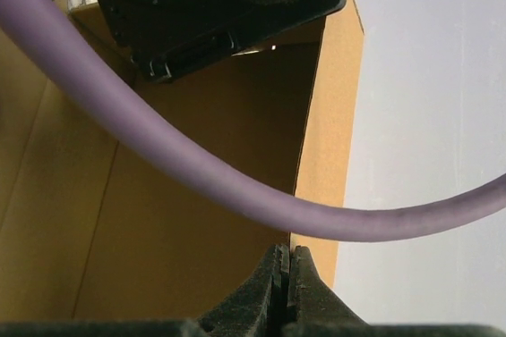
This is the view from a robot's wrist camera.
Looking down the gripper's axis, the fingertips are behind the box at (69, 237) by 0.063 meters.
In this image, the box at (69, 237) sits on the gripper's left.
